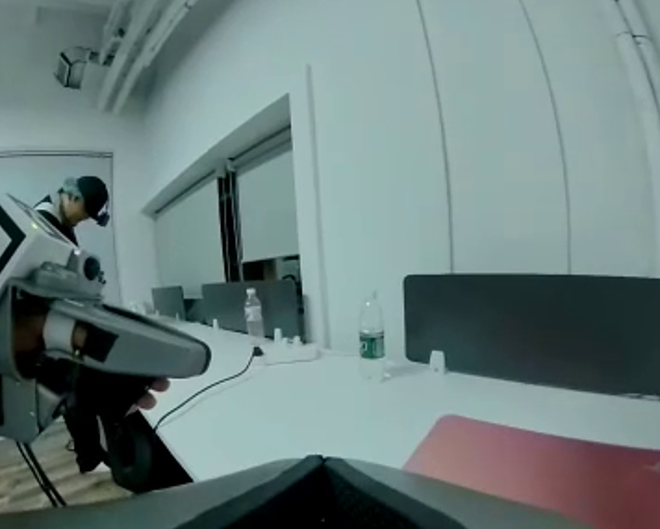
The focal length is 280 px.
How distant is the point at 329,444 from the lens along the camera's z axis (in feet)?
1.299

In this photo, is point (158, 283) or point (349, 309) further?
point (158, 283)

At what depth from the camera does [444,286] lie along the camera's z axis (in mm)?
645

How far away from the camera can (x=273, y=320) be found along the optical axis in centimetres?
107.7

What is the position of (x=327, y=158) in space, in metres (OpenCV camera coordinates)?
(-0.010, -0.383, 1.015)

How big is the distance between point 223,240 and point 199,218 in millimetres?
382

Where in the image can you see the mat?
(584, 485)

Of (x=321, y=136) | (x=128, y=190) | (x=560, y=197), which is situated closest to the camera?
(x=560, y=197)

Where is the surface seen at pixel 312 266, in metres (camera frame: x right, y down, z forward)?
(-0.065, 0.006, 1.044)

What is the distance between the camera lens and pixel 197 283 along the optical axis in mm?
2026

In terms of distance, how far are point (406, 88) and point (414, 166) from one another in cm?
25.4

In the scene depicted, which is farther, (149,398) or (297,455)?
(297,455)

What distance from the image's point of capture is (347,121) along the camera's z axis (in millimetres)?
952

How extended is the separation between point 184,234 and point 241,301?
1.248 meters

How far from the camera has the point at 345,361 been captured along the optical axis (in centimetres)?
80.4

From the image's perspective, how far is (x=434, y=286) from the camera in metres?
0.661

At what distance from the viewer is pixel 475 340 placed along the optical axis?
59.7cm

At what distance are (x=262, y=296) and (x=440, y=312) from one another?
0.709 meters
